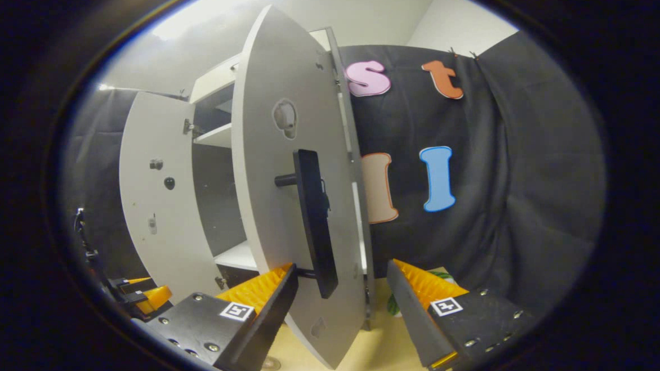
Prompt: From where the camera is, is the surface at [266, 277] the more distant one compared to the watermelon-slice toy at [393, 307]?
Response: No

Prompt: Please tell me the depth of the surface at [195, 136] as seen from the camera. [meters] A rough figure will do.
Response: 0.46 m

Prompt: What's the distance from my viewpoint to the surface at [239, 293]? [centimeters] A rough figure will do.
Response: 9 cm

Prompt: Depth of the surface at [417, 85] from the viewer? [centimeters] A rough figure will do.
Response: 61 cm

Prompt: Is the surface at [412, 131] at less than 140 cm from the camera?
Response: Yes

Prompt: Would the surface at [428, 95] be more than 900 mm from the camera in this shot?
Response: No

